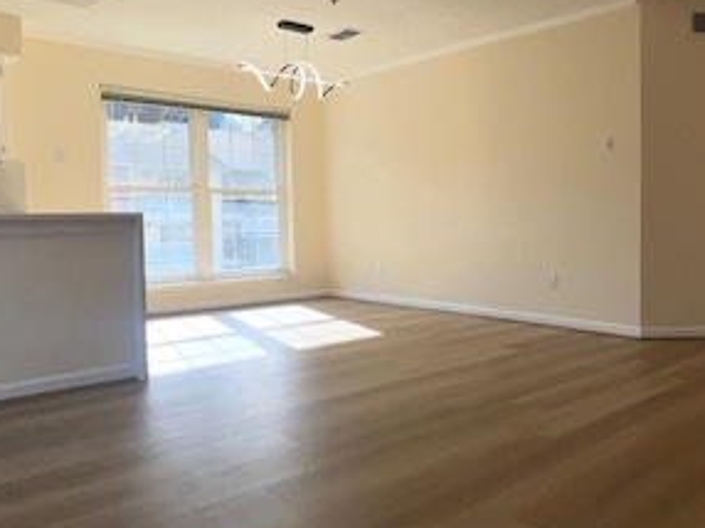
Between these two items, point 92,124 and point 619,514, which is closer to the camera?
point 619,514

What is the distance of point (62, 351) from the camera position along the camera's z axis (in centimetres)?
426

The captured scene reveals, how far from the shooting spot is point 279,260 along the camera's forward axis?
8366 millimetres

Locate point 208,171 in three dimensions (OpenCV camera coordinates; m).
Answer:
(-1.54, -1.09, 7.86)

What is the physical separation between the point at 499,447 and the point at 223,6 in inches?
173

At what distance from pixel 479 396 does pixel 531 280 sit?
2.47 meters

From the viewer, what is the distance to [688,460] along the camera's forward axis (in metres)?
2.29

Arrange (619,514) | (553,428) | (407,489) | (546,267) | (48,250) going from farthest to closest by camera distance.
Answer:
(546,267)
(48,250)
(553,428)
(407,489)
(619,514)

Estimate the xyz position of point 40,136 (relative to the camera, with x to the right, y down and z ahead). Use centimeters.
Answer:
(-277, -121, 672)

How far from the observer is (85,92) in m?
6.95

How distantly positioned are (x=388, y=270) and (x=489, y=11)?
328 centimetres

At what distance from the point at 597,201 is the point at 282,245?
4.45m

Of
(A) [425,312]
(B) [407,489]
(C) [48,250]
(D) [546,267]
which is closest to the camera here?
(B) [407,489]

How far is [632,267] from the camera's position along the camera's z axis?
15.3 feet

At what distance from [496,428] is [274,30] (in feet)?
15.2

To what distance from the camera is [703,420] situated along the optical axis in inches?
106

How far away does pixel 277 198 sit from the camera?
8.32 m

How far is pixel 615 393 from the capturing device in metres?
3.25

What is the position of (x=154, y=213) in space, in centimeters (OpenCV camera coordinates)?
(-201, -57, 753)

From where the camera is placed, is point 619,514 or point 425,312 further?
point 425,312

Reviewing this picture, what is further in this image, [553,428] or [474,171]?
[474,171]

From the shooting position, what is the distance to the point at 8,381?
410cm

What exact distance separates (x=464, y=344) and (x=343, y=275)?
3.51 metres
